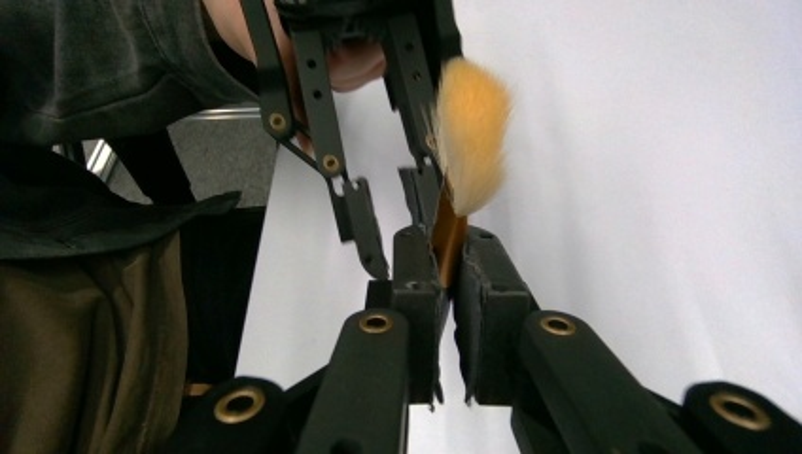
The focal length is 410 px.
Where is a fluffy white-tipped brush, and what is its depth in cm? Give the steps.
Position in the image: (475, 104)
Endpoints: (443, 172), (501, 177)
Span in the image = √((501 - 443)² + (177 - 172)²) = 58 px
Real span ≈ 1.2 cm
Distance = focal length × real span / span in the image = 410 × 1.2 / 58 = 8.5 cm
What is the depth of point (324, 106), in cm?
14.8
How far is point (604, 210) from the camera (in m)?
0.278
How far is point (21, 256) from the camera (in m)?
0.304
